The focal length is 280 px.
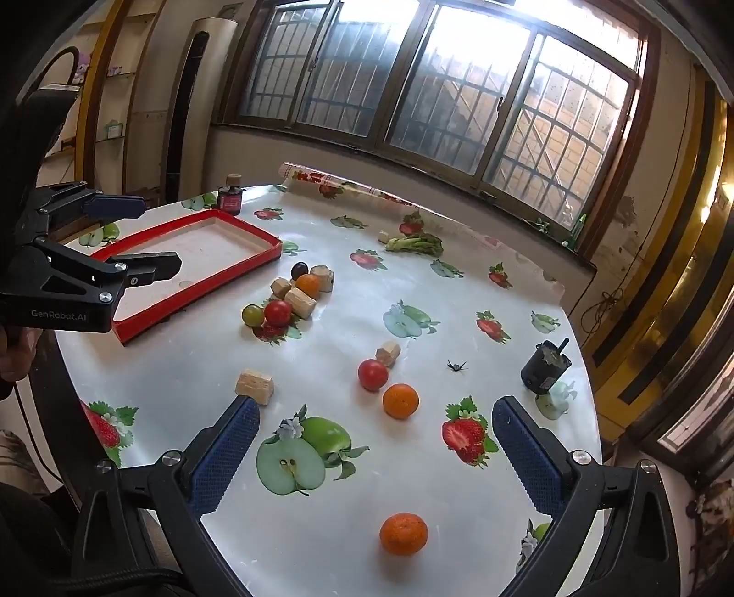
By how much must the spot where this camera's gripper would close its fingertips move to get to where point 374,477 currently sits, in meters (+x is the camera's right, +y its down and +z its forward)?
(-0.001, 0.105, 0.091)

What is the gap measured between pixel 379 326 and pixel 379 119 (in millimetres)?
1509

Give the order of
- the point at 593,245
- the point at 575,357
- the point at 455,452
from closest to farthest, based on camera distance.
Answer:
the point at 455,452, the point at 575,357, the point at 593,245

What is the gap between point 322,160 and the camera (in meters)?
1.49

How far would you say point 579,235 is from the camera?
1137 millimetres

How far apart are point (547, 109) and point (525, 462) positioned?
1.79 metres

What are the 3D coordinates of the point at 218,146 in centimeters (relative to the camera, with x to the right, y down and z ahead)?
(-122.8, -133.4, 166.9)

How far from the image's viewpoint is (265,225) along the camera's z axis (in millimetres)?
541

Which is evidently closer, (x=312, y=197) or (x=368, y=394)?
(x=368, y=394)

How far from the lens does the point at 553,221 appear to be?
1.21 metres

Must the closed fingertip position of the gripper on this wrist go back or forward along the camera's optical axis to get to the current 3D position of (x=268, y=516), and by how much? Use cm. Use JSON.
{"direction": "forward", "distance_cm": 3.6}

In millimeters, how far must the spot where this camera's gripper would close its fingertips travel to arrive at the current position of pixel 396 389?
153

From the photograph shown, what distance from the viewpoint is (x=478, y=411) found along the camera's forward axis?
1.042 feet

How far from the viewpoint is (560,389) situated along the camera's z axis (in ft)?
1.24

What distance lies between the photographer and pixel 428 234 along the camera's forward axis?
0.72 meters

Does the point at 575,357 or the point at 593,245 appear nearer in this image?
the point at 575,357

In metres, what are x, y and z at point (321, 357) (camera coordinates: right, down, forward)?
(-0.060, 0.047, 0.316)

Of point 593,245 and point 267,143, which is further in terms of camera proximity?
point 267,143

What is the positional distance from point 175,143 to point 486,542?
236.6cm

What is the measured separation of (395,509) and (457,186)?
4.591ft

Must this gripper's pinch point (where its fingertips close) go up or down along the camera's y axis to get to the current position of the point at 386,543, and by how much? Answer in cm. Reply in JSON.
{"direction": "down", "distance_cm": 12.9}

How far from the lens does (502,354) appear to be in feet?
1.41

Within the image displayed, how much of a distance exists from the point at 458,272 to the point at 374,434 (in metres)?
0.48

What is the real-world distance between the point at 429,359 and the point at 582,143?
1653mm

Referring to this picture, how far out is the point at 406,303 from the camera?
460 mm

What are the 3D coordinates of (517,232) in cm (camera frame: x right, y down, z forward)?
(72.1, -42.5, 125.4)

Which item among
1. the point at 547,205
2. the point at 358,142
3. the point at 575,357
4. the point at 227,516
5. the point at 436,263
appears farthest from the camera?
the point at 358,142
